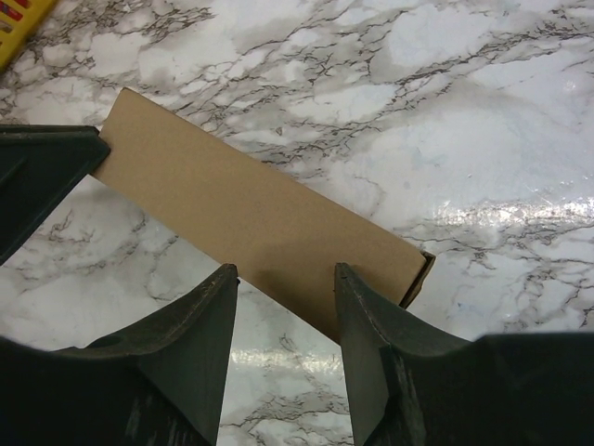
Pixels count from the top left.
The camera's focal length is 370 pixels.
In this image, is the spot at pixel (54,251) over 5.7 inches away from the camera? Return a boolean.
True

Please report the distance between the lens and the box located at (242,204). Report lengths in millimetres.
Looks like 166 millimetres.

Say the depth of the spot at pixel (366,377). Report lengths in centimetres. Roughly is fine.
Maybe 8 centimetres.

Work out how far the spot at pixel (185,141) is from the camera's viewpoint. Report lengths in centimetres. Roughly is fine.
Around 18 centimetres.

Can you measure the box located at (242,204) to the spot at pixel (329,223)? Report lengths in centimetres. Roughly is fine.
Straight line: 4 centimetres.

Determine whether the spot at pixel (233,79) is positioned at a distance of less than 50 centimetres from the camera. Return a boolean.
True

